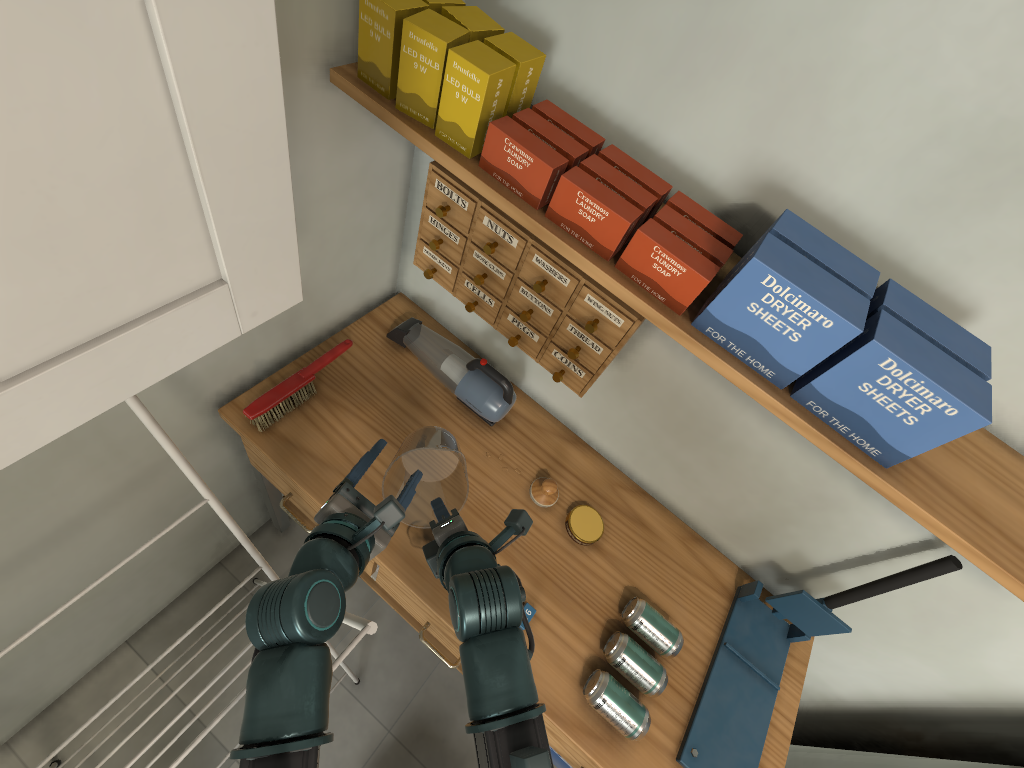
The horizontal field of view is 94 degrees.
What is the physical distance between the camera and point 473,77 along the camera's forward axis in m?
0.603

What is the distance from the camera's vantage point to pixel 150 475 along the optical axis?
40.43 inches

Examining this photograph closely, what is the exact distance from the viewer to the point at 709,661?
104.1 cm

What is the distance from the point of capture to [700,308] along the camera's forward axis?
25.59 inches

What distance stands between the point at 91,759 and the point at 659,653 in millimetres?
1559

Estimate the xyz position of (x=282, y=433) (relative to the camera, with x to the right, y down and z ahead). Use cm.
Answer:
(-50.2, 10.8, 104.0)

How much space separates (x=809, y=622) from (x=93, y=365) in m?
1.259

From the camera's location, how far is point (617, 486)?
121.4 cm

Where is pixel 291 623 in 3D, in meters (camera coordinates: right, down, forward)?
(-0.188, 0.204, 0.405)

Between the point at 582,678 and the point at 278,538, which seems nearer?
the point at 582,678

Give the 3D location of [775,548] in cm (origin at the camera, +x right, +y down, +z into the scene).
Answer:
(60.0, 37.5, 108.3)

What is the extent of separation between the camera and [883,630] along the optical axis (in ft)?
3.400

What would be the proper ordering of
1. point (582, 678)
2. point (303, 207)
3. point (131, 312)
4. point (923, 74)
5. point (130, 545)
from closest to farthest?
point (131, 312)
point (923, 74)
point (303, 207)
point (582, 678)
point (130, 545)

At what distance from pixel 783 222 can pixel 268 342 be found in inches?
39.27

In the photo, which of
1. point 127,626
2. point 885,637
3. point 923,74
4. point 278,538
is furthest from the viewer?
point 278,538

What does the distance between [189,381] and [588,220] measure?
0.823m

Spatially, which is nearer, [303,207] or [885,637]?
[303,207]

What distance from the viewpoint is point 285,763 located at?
365 mm

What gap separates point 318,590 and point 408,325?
2.781ft

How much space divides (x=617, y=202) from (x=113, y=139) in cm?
50.7

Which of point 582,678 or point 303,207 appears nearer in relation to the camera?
point 303,207

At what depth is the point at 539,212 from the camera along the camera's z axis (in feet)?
2.172

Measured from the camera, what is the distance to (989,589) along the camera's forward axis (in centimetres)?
83.6
